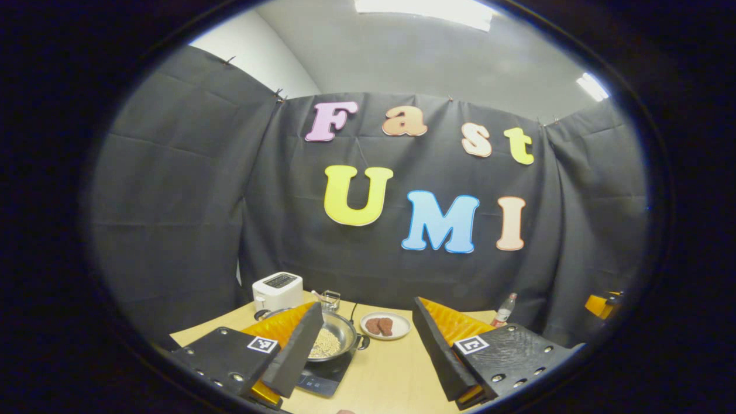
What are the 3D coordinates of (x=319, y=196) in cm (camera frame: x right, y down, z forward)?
(-21.6, -5.3, 81.8)

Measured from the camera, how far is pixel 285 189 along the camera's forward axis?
0.852 m

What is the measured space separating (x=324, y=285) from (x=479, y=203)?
0.788 m

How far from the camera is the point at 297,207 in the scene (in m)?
0.830

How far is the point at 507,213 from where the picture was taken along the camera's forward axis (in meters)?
0.605

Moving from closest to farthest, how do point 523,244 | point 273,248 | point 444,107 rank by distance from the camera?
point 523,244 < point 444,107 < point 273,248

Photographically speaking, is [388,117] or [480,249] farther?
[388,117]

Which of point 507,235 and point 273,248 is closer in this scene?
point 507,235

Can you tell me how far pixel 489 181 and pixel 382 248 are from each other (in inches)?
21.98

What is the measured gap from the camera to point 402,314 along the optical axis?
62.5 cm

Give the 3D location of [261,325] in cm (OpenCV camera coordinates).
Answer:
(-6.7, 8.4, 8.0)

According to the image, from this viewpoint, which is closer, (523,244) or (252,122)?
(523,244)

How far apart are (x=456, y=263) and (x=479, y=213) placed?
0.253 meters

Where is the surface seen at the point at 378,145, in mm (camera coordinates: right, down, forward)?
(47, -303, 775)

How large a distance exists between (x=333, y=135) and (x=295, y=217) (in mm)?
477

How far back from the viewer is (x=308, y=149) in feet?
2.798

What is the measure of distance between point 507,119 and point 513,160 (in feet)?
0.729

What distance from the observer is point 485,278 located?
2.101ft

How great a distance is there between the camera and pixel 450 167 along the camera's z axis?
0.693m

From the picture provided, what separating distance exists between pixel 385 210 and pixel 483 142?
0.551 meters

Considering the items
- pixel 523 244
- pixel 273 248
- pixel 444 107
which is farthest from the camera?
pixel 273 248

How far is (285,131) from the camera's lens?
89.3 cm

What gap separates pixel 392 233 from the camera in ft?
2.466
